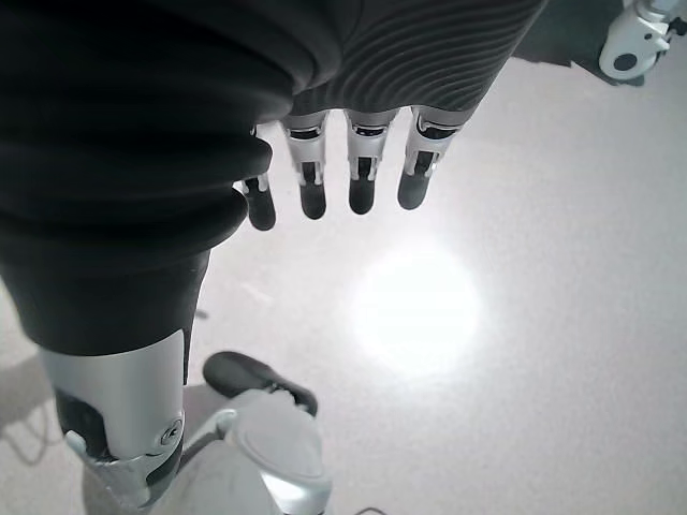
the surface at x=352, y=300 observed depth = 48.1 cm
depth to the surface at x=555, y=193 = 51.4 cm
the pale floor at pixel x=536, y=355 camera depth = 47.9 cm
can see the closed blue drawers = False
